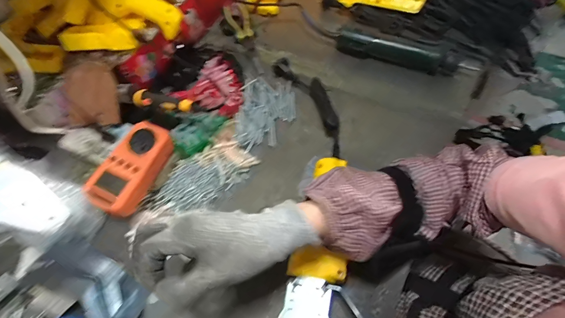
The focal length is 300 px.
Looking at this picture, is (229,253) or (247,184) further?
(247,184)

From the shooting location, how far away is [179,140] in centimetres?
44.5

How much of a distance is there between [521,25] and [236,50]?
53.3cm

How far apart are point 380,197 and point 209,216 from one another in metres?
0.166

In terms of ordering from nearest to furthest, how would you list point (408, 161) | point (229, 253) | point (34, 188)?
point (229, 253) < point (408, 161) < point (34, 188)

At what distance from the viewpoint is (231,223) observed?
0.265 metres

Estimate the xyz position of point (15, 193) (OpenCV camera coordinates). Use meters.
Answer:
(-0.327, 0.042, 0.363)

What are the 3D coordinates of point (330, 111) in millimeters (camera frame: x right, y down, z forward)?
(77, -75, 471)

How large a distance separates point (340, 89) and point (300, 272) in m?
0.313

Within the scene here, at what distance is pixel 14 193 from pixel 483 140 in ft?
4.757

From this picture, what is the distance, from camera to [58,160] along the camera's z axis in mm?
479

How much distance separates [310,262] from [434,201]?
150 mm

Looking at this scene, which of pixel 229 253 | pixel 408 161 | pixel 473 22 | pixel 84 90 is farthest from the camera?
pixel 473 22

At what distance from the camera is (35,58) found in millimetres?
473

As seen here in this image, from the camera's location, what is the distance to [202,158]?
0.460m

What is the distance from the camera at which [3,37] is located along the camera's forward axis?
28.8 centimetres

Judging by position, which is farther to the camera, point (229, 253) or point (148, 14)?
point (148, 14)

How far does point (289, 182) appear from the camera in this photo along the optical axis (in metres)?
0.445

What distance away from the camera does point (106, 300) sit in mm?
343

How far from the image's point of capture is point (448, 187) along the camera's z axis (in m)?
0.304

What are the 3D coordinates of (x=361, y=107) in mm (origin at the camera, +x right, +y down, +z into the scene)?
(135, -89, 509)

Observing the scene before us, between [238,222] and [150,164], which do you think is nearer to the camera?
[238,222]

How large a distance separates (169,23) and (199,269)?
41.7cm
